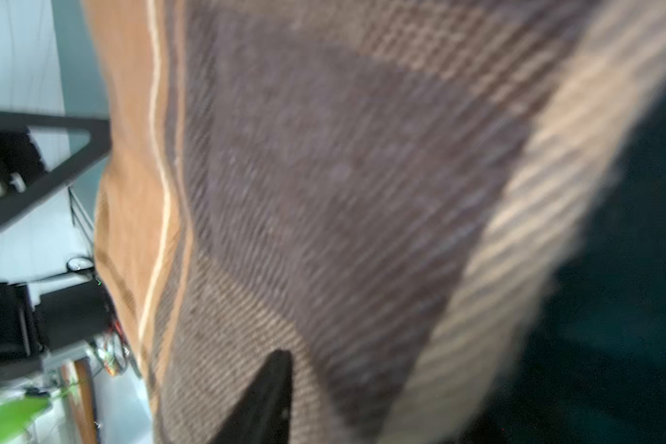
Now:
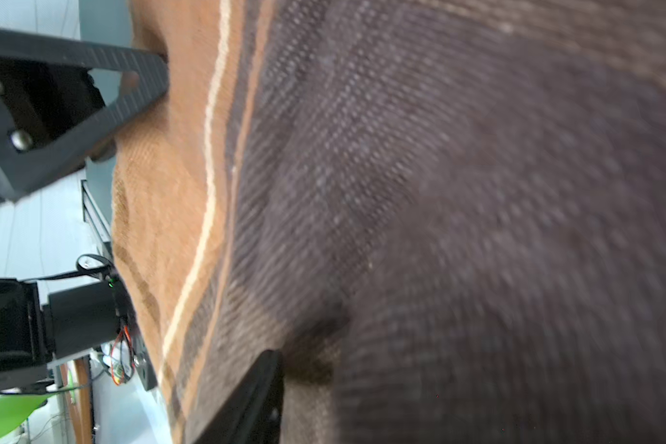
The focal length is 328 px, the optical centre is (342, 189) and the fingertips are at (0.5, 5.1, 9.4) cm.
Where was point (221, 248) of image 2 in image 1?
[179, 233]
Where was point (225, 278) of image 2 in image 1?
[189, 254]
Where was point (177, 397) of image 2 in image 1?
[153, 371]
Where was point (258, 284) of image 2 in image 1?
[217, 250]
